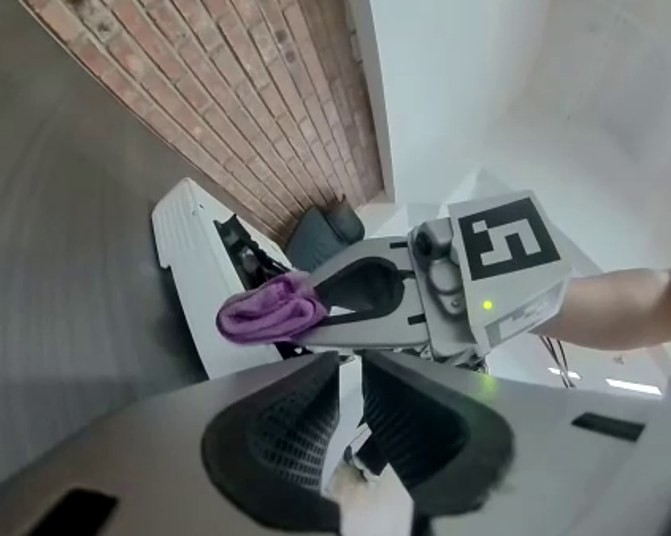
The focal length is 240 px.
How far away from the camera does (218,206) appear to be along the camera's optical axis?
334 millimetres

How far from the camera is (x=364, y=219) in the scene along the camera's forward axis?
5.032ft

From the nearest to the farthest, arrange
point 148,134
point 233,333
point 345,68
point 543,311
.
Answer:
point 543,311 < point 233,333 < point 148,134 < point 345,68

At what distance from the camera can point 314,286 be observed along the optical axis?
19.6cm

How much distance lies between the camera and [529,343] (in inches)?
158.90

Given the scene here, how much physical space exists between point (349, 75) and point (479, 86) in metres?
0.93

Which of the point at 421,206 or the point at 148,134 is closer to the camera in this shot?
the point at 148,134

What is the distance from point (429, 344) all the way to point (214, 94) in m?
0.76

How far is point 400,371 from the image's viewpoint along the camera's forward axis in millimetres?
91

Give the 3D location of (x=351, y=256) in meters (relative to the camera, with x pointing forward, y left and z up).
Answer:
(0.203, -0.013, 0.010)

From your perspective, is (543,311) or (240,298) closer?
(543,311)

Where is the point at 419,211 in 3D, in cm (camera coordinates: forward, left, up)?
(157.9, -58.7, 38.7)

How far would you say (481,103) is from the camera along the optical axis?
3.920 ft

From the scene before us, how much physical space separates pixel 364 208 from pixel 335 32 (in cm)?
107.9

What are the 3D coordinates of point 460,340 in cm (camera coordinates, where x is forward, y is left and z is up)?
(14.1, -7.9, -4.8)

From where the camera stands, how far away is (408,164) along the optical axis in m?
1.22

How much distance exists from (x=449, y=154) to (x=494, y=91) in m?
0.56

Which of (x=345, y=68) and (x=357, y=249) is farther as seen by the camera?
(x=345, y=68)

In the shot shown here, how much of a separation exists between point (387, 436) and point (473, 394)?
5.3 centimetres

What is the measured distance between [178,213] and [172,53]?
19.15 inches

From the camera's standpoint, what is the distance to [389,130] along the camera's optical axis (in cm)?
90.6

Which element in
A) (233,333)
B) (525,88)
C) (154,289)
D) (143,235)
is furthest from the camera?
(525,88)

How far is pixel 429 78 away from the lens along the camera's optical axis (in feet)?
2.53
